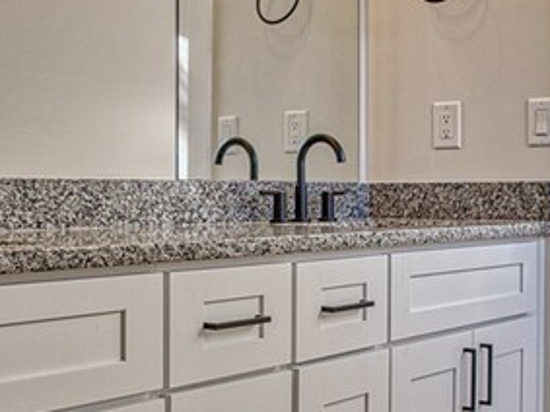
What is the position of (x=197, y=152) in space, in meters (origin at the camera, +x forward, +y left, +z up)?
(2.46, 0.19, 0.13)

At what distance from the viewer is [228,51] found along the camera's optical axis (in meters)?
2.56

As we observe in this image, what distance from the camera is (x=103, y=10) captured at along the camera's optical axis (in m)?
2.28

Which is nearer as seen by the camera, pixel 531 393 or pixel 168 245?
pixel 168 245

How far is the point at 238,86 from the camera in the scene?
2.59 metres

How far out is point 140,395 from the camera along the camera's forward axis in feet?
4.80

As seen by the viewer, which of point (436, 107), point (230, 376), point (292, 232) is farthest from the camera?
point (436, 107)

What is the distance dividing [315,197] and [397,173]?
10.2 inches

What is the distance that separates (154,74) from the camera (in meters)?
2.39

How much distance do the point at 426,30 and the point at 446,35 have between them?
0.21 feet

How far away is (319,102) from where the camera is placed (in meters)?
2.80

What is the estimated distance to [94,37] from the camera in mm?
2255

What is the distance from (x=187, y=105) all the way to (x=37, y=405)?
49.2 inches

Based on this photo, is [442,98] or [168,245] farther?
[442,98]

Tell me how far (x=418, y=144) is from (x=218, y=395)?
1.38 meters

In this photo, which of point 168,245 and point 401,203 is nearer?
point 168,245

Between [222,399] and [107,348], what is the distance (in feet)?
0.84

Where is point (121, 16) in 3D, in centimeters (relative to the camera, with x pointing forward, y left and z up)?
(232, 35, 42)

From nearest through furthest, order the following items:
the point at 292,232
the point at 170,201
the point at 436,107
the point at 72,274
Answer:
the point at 72,274, the point at 292,232, the point at 170,201, the point at 436,107

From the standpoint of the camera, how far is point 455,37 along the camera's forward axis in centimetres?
273

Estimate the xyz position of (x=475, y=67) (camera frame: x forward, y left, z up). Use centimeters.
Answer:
(269, -52, 36)

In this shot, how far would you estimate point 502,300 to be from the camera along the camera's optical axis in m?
2.36

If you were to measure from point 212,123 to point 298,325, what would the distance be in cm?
87
